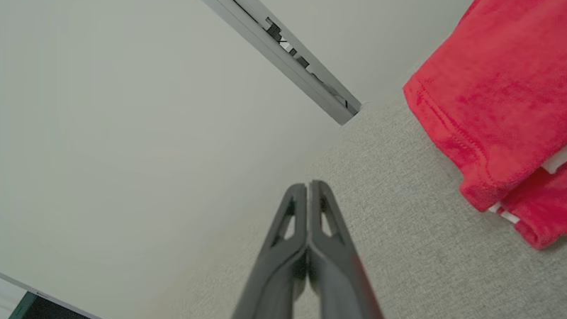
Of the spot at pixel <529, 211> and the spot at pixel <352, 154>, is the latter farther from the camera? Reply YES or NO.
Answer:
YES.
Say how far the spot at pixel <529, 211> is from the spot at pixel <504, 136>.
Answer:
38 mm.
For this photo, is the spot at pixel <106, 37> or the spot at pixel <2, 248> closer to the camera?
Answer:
The spot at pixel <106, 37>.
